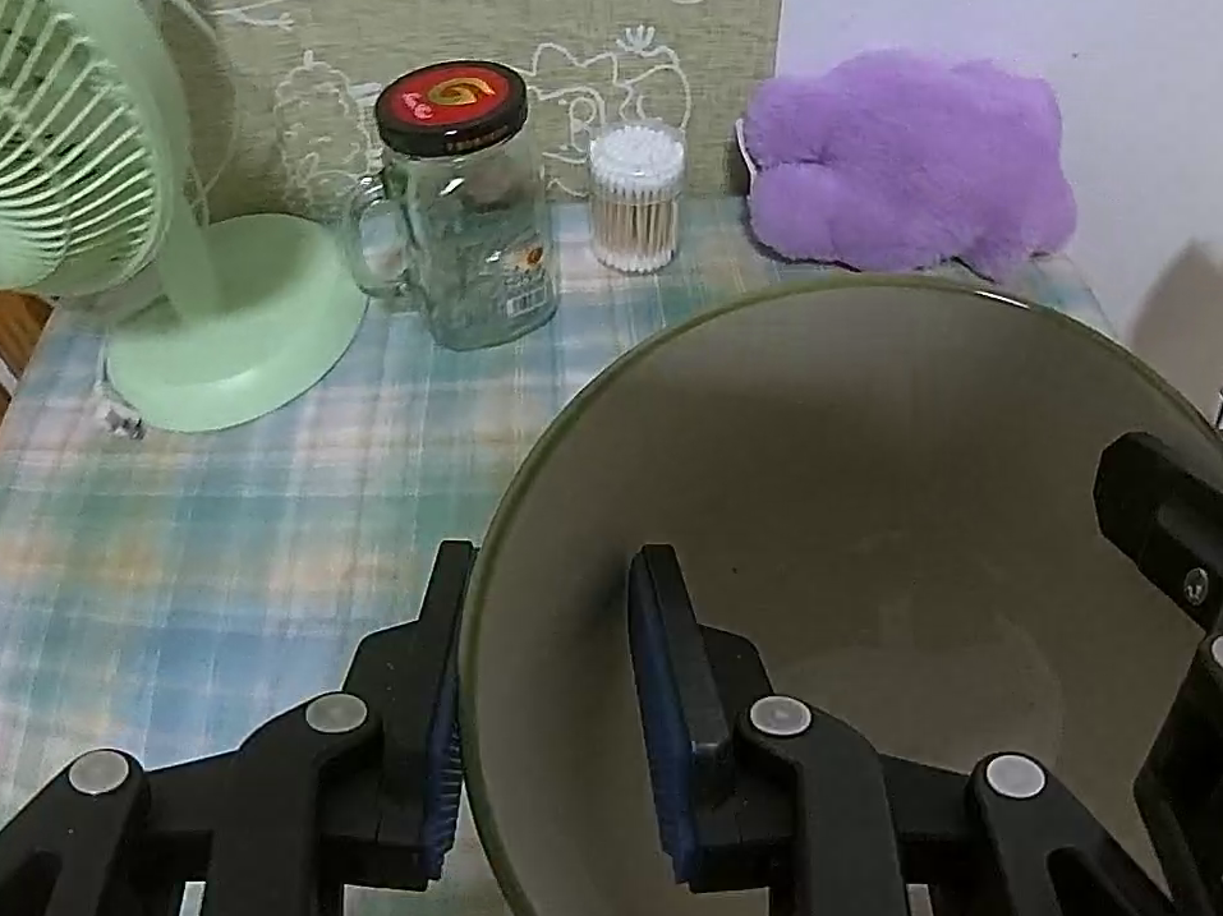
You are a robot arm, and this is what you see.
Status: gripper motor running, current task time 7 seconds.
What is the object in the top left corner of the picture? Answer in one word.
Fan
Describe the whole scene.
A robot gripper has its jaws on either side of the rim of a large round bowl on a table with a plaid cloth. Several household items stand towards the back, including a green fan, a glass jar, a tub of cotton swabs and a fluffy purple item. Behind them are a patterned backdrop and a pale wall.
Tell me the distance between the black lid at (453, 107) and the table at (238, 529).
About 224 mm.
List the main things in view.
Fan, glass jar, cotton swabs, fluffy purple item, bowl, plaid tablecloth, gripper
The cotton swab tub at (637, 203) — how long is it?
About 87 mm.
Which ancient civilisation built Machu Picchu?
Machu Picchu was built by the Inca.
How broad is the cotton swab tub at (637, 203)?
About 51 mm.
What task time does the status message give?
The status message gives a task time of 7 seconds.
